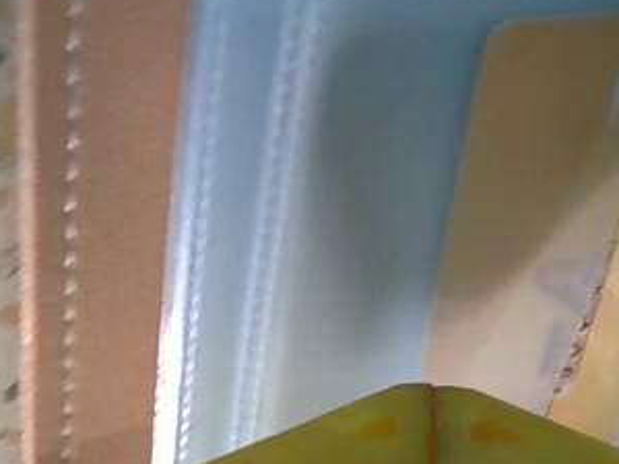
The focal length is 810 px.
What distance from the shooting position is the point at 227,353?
93 millimetres

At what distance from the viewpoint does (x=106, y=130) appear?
2.93 inches

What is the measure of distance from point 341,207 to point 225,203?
0.013 m

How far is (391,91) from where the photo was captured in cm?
8.3

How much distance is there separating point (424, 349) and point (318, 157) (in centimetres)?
3.7

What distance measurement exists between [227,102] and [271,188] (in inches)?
0.44

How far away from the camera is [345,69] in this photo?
0.079m

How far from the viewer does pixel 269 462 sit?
0.246 feet

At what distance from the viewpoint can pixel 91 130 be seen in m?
0.074

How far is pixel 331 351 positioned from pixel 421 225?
1.9 cm

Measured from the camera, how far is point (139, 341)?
89 mm

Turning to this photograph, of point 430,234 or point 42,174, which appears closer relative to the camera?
point 42,174

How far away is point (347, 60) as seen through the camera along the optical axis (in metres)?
0.078

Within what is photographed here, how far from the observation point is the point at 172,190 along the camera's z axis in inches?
3.12

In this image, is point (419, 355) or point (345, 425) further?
point (419, 355)

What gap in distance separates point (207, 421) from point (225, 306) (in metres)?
0.016

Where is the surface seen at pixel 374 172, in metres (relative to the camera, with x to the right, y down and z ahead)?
(0.007, -0.007, 0.087)

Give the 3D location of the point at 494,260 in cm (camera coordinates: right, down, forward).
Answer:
(2.4, 0.4, 10.5)

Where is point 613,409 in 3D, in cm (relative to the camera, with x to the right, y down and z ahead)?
(5.7, 3.3, 14.9)

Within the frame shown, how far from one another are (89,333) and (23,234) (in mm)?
14

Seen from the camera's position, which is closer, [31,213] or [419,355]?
[31,213]
